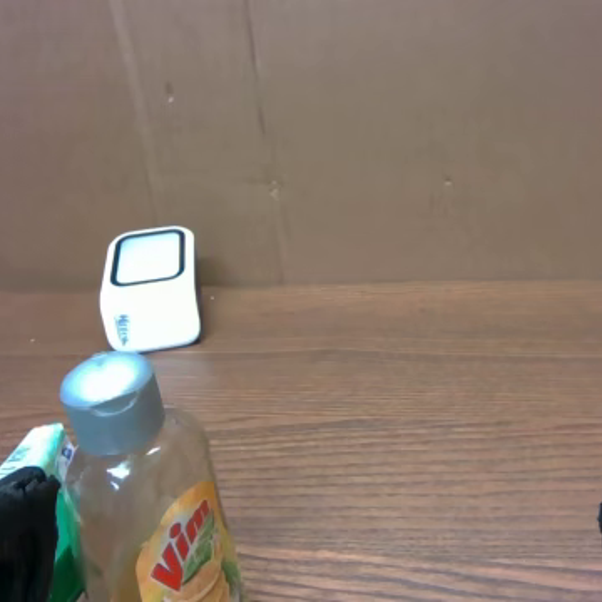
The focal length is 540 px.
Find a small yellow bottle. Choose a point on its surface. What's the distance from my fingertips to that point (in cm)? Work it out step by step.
Where the fingertips would meet: at (341, 497), depth ~ 9.5 cm
Small yellow bottle: at (141, 487), depth ~ 18.8 cm
Forward = object depth - fingertip depth = 18.8 - 9.5 = 9.3 cm
Right of the fingertips ~ -7.0 cm
Down from the fingertips ~ 3.1 cm
Total distance = sqrt(forward**2 + right**2 + down**2) = sqrt(9.3**2 + (-7.0)**2 + 3.1**2) = 12.0 cm
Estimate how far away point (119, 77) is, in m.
0.581
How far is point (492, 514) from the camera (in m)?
0.321
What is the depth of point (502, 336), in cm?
50.5
